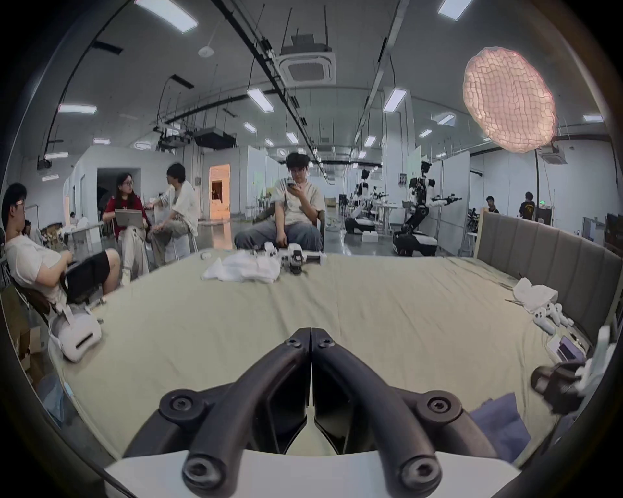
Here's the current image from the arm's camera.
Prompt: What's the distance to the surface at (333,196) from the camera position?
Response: 762 centimetres

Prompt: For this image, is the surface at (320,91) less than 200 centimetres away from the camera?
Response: no

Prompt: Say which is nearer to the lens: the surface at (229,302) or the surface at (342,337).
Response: the surface at (342,337)

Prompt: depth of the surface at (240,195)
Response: 682 centimetres

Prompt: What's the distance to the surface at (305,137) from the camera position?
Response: 696 centimetres

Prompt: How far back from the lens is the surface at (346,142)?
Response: 755 centimetres

